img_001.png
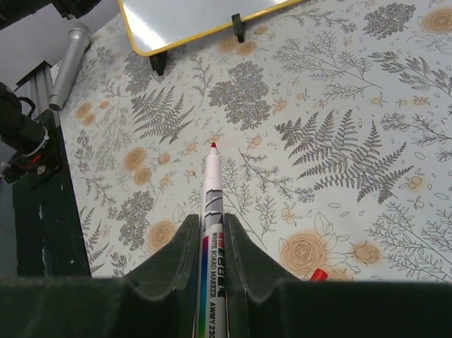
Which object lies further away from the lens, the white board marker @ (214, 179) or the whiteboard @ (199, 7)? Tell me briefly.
Probably the whiteboard.
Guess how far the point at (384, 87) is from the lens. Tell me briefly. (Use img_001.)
37.7cm, roughly.
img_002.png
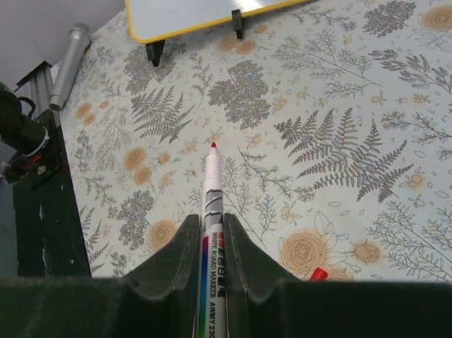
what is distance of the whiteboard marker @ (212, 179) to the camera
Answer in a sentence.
It's 15.9cm away.
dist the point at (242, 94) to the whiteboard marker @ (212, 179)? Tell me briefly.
Roughly 32.5cm in a straight line.
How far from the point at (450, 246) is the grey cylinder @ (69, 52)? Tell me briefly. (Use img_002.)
roughly 75.1cm
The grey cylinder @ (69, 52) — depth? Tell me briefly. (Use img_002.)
71.3cm from the camera.
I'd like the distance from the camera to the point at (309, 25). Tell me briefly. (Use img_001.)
Looks like 48.3cm.
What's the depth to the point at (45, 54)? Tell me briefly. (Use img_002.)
Depth: 80.8cm.
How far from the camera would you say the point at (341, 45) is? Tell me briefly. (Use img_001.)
Looks like 43.6cm.
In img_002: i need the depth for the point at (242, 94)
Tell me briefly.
46.5cm or so.
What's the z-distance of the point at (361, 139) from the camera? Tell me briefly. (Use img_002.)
Estimated at 35.3cm.
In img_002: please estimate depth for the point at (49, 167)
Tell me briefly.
Around 56.7cm.
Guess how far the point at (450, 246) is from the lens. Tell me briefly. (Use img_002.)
Close to 27.1cm.
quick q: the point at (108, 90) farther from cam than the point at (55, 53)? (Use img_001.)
No
